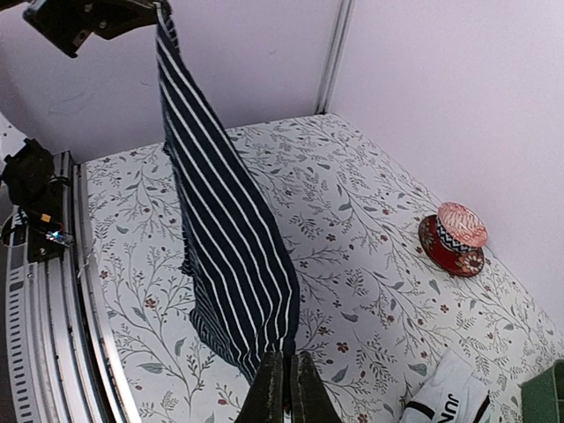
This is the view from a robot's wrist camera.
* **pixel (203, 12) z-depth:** 54.0 centimeters
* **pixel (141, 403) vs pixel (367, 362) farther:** pixel (367, 362)
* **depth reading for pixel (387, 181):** 66.3 centimeters
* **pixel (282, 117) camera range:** 86.9 centimeters
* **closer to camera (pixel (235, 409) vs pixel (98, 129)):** pixel (235, 409)
